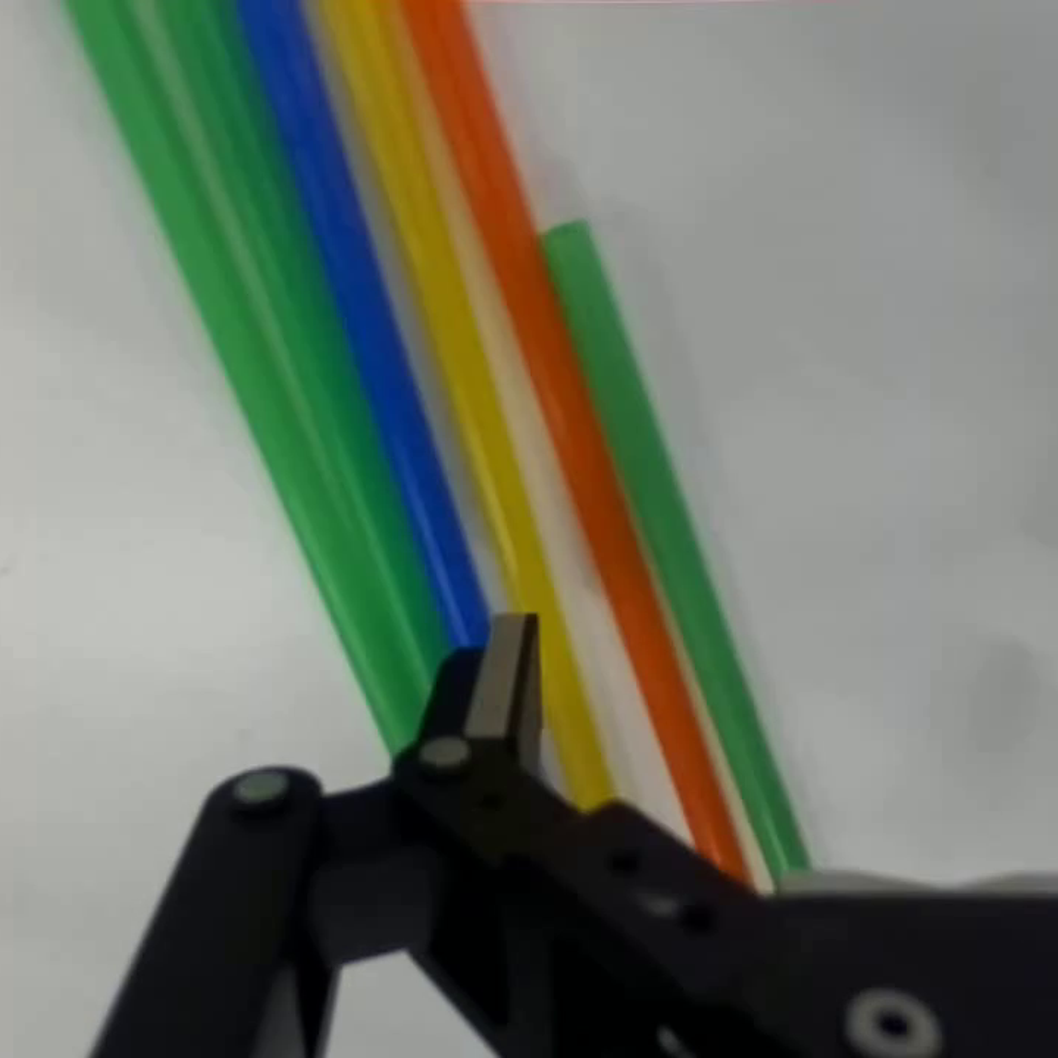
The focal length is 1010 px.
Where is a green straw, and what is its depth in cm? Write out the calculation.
Pixel: (235, 229)
Edges: (228, 377), (337, 330)
Span in the image = √((337 − 228)² + (377 − 330)²) = 119 px
Physical span ≈ 1.8 cm
Depth = focal length × physical span ÷ span in the image = 1010 × 1.8 ÷ 119 = 15.3 cm
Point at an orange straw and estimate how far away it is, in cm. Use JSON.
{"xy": [470, 122], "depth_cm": 13.5}
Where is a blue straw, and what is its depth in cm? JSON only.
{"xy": [366, 288], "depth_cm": 14.4}
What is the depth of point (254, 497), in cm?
16.3
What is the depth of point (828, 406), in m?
0.156
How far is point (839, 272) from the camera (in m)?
0.147
